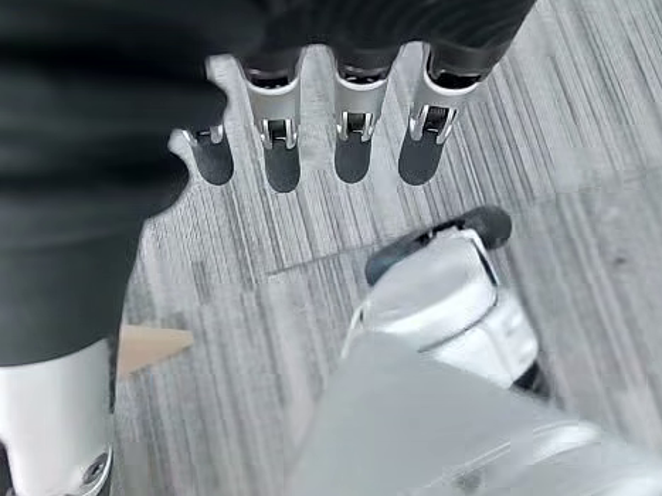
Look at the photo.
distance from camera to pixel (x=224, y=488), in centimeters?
59.7
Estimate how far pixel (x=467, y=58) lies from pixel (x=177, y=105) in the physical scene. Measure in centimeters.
8.1
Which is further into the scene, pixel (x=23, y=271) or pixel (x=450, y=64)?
pixel (x=450, y=64)
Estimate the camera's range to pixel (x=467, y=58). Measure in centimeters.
11.8
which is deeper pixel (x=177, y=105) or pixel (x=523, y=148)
pixel (x=523, y=148)
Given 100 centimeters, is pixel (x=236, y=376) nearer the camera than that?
Yes.
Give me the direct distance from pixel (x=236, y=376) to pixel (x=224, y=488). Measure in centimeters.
15.8
